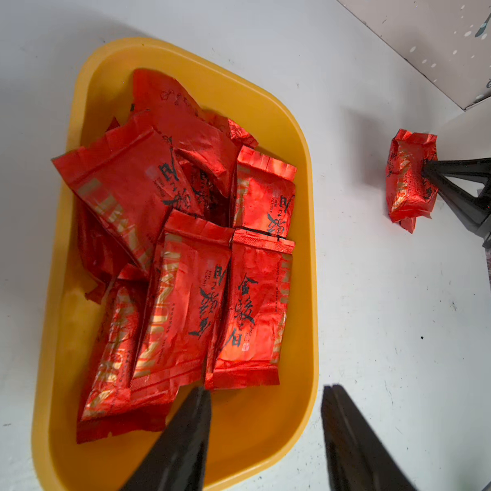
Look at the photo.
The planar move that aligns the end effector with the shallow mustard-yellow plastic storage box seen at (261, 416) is 0.6 centimetres to the left and 11.4 centimetres down.
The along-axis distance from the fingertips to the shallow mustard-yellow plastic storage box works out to 6.5 centimetres.
